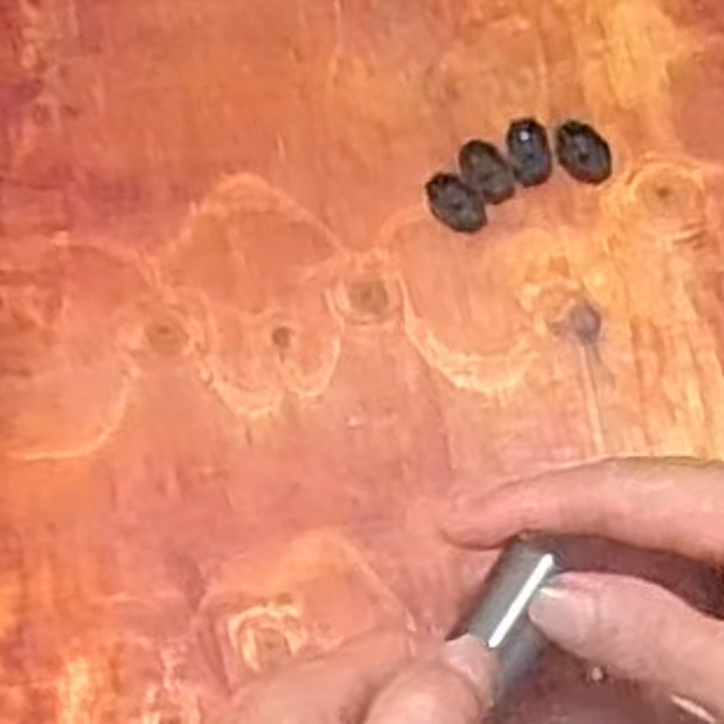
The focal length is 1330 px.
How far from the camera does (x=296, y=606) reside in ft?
1.309

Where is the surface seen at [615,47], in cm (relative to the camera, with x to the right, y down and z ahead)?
(8.8, -10.8, 46.7)

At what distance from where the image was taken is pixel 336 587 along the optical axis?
400mm

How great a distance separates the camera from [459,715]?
0.986 ft

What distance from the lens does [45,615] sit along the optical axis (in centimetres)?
41.4

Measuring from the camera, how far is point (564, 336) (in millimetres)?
423

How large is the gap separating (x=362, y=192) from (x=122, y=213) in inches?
3.25

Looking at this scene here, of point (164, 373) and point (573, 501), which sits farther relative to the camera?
point (164, 373)

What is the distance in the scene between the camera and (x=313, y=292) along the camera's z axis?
17.53 inches

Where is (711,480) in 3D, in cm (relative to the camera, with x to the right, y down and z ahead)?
(8.5, 2.9, 31.5)

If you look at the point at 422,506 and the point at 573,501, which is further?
the point at 422,506

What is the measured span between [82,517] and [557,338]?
16.0 cm

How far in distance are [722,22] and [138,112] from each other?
0.677 ft

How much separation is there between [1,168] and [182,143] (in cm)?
6.4

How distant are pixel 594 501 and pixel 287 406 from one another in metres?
0.133

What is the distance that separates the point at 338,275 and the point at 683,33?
0.485 feet

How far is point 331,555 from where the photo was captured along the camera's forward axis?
40.5 centimetres

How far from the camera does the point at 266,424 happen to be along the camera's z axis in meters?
0.428

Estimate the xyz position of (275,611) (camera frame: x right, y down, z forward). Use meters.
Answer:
(-0.026, 0.075, 0.400)

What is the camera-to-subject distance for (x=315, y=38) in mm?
490
